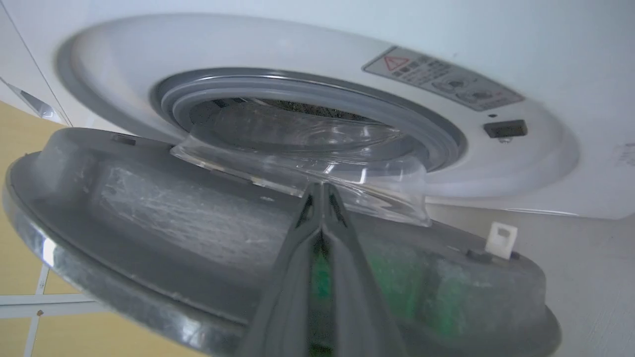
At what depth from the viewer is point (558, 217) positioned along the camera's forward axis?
18.52 inches

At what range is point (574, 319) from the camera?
422mm

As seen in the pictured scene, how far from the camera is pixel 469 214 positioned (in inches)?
22.74

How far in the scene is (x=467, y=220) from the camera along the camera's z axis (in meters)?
0.583

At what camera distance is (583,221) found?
17.39 inches

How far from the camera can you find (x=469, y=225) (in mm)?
576

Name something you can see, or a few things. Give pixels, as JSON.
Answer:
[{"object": "door", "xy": [173, 208]}, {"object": "rubber-ringed porthole", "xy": [307, 89]}]
